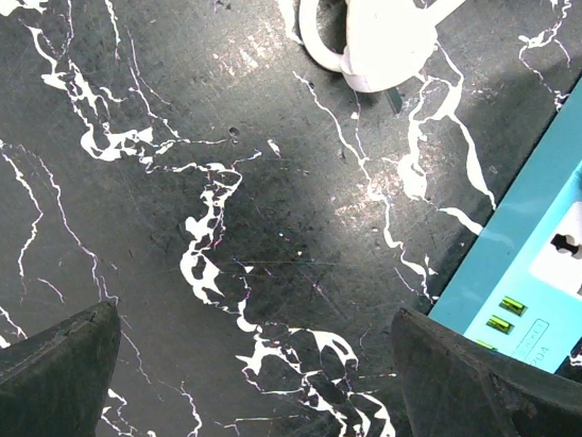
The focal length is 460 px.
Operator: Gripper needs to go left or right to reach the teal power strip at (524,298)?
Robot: right
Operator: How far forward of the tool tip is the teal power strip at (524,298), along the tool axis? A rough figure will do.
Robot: around 0.03 m
